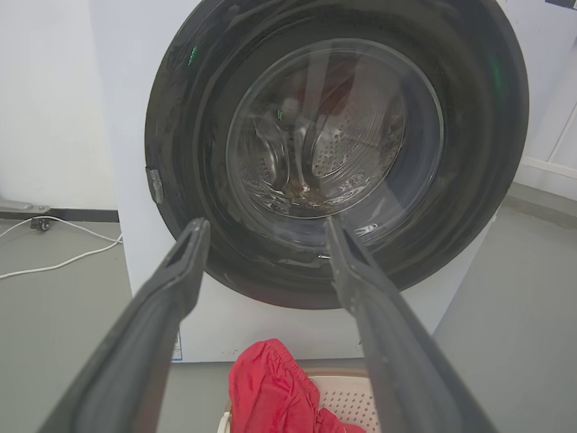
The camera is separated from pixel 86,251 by 962 mm.
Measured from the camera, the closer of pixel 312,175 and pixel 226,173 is pixel 226,173.
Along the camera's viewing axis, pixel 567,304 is 940 mm out.
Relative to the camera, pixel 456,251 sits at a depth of 484 mm.
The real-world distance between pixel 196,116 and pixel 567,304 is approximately 1224 mm.
